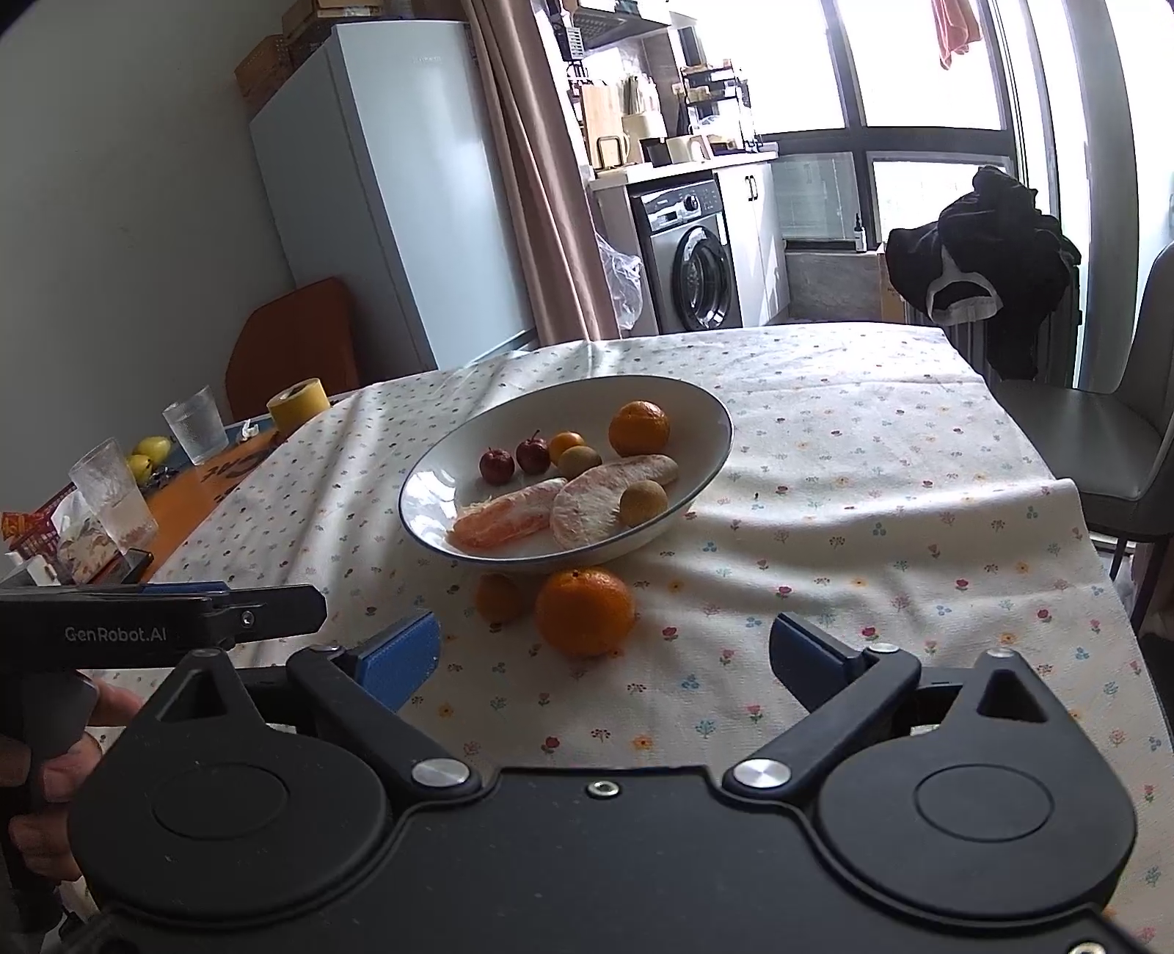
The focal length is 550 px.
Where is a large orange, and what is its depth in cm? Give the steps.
Location: (585, 610)
Endpoints: (534, 618), (635, 607)
Span in the image = √((635 − 534)² + (618 − 607)²) = 102 px
Real span ≈ 4.3 cm
Distance from the camera = focal length × real span / span in the image = 550 × 4.3 / 102 = 23.2 cm
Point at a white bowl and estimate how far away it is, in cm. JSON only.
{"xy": [446, 481], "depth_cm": 35.8}
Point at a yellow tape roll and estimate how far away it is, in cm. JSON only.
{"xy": [299, 402], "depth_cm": 60.1}
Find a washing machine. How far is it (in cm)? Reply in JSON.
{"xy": [682, 233], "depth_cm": 175.2}
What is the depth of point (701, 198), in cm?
182.0
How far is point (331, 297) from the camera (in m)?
1.110
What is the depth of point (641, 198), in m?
1.555
